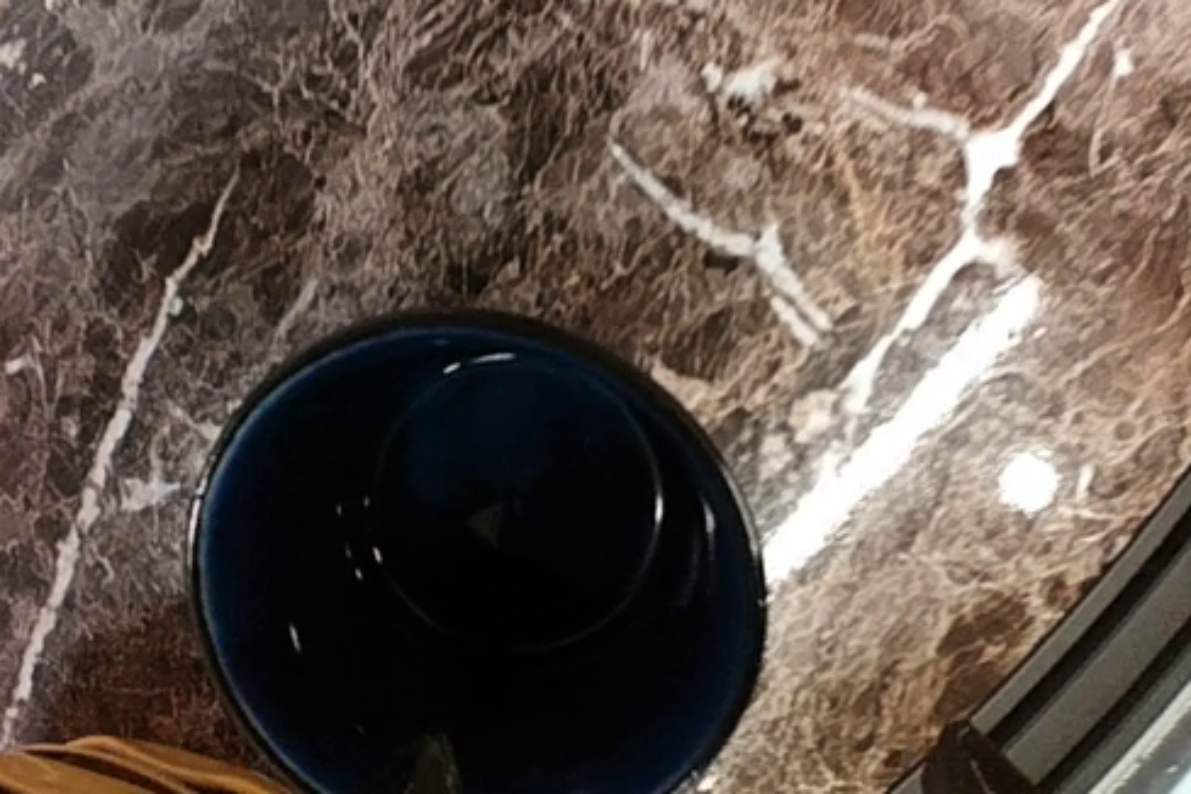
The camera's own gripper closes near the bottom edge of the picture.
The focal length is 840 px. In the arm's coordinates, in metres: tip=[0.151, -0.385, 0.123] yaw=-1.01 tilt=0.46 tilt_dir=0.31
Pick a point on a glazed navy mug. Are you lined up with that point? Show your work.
Glazed navy mug: pixel (471, 534)
Where the gripper would land: (640, 572)
Offset right in the image ≈ -0.040 m
Offset up in the image ≈ 0.008 m
Image right, in the arm's axes = (cos(yaw), sin(yaw)) = (cos(-1.01), sin(-1.01)) = (0.532, -0.847)
Image up, in the arm's axes = (-sin(yaw), cos(yaw)) = (0.847, 0.532)
Move = offset right × image right + offset up × image up = -0.040 × (0.532, -0.847) + 0.008 × (0.847, 0.532) = (-0.015, 0.038) m
Target = tip + move = (0.151, -0.385) + (-0.015, 0.038) = (0.136, -0.347) m
Length of the move = √((-0.015)² + 0.038²) = 0.041 m
Lined up (within 0.02 m)? 0.041 ≥ 0.02, so no
